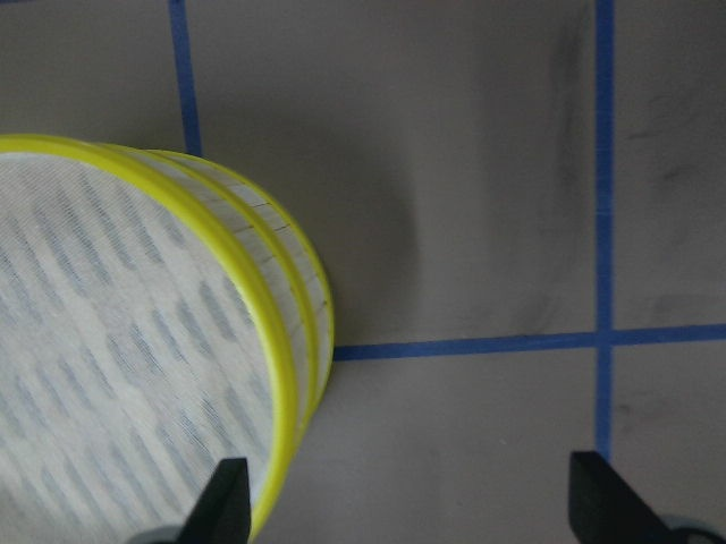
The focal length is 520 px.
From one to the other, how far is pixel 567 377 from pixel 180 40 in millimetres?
311

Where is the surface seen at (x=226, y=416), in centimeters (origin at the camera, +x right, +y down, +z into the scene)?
(-6.9, 7.1, 25.0)

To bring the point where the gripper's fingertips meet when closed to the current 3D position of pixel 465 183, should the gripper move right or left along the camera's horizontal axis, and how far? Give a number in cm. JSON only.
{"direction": "right", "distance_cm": 4.6}

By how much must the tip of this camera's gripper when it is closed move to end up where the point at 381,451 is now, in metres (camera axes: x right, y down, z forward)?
(-0.003, 0.060, 0.185)

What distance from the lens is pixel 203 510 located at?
115mm

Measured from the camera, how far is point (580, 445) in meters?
0.33

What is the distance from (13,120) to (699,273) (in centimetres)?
42.9

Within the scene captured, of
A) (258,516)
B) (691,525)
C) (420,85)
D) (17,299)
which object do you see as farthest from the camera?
(691,525)

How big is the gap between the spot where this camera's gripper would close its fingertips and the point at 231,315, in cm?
11.8

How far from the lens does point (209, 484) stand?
0.418ft

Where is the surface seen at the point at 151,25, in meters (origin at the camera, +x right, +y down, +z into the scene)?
(-0.129, -0.144, 0.309)

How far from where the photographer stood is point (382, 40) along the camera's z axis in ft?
0.99

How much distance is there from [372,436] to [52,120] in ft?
0.93

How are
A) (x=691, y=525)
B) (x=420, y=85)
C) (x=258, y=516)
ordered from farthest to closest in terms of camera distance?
(x=691, y=525) → (x=420, y=85) → (x=258, y=516)

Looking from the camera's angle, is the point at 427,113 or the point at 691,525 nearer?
the point at 427,113

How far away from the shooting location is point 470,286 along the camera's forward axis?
12.64 inches

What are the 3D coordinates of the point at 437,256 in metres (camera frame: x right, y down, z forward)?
(0.041, -0.007, 0.320)

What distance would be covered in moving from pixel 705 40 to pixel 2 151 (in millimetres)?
350

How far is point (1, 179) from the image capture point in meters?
0.23

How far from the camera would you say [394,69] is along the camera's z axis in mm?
303

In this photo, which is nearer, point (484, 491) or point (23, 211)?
point (23, 211)

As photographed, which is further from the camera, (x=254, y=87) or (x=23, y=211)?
(x=254, y=87)

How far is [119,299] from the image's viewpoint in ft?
0.81

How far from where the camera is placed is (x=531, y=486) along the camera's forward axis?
34.1 cm

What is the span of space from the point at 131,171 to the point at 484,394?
9.51 inches

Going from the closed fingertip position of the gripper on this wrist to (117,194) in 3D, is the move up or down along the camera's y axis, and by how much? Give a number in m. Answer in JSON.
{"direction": "up", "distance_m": 0.093}

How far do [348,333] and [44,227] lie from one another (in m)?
0.17
